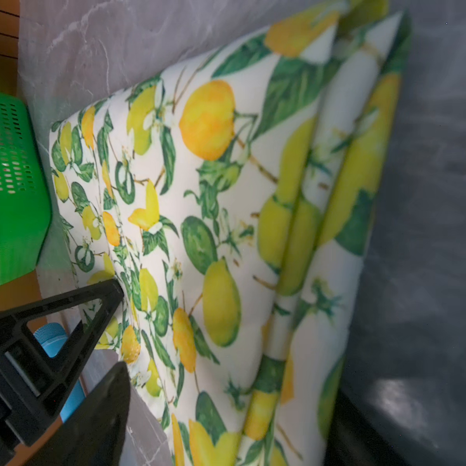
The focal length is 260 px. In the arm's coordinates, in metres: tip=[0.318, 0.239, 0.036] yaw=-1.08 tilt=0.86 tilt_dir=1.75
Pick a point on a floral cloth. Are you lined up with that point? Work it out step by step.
Floral cloth: pixel (217, 172)
Spot straight below the gripper: (217, 376)
Offset right in the image ≈ 0.005 m
Offset up in the image ≈ 0.067 m
Image right, in the arm's axes = (cos(yaw), sin(yaw)) = (cos(-1.08), sin(-1.08)) = (0.471, -0.882)
Image up, in the arm's axes = (-sin(yaw), cos(yaw)) = (0.882, 0.471)
Move = offset right * image right + offset up * image up = 0.005 * (0.471, -0.882) + 0.067 * (0.882, 0.471) = (0.061, 0.027) m
New position = tip + move = (0.318, 0.239) + (0.061, 0.027) = (0.379, 0.266) m
Distance to move = sqrt(0.061^2 + 0.027^2) = 0.067 m
Lined up (within 0.02 m)? 0.067 >= 0.02, so no
